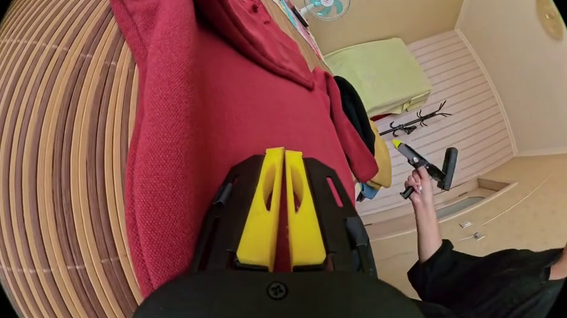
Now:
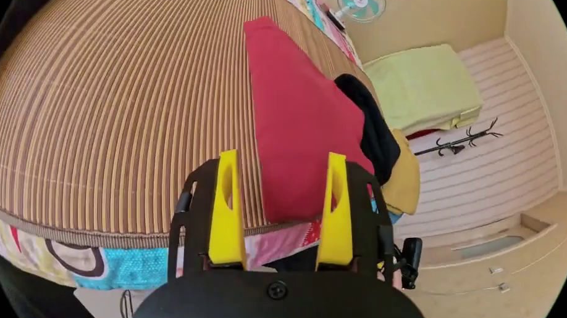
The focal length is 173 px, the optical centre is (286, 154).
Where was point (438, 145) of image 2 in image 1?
[391, 127]
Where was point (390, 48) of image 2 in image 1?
[347, 43]
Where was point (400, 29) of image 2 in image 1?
[357, 25]
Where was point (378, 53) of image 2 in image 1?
[335, 47]
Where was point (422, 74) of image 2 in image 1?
[375, 66]
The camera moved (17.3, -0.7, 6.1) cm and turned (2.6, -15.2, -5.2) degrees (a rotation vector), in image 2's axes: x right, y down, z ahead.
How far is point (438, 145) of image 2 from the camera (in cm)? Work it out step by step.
Same point in image 1: (391, 127)
Lens distortion: too large to triangulate
Depth ≈ 191.4 cm
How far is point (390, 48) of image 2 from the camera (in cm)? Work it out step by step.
Same point in image 1: (347, 43)
Lens distortion: too large to triangulate
Depth ≈ 193.0 cm
